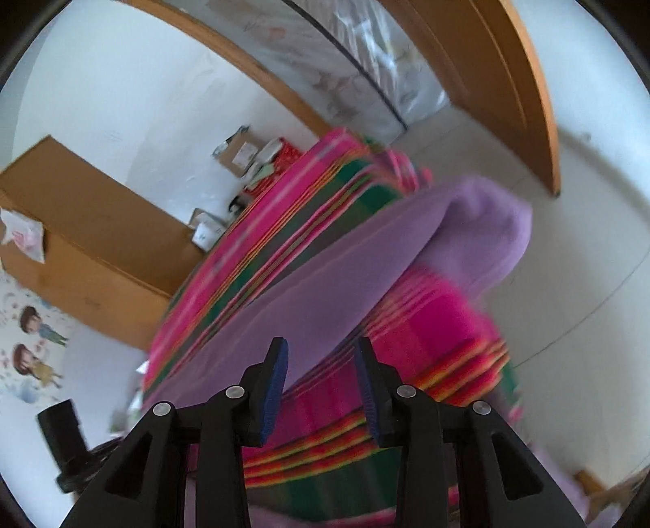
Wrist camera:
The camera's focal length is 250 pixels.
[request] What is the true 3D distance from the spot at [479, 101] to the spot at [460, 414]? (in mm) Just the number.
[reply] 1346
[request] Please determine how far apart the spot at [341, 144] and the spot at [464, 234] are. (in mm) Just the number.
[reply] 260
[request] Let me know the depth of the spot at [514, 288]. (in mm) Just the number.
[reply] 659
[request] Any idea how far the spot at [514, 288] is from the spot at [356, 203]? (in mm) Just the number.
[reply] 741
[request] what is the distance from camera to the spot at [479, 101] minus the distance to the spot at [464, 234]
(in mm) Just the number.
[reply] 648
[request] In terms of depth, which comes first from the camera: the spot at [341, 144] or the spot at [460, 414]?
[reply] spot at [460, 414]
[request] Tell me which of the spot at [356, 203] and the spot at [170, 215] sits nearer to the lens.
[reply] spot at [356, 203]
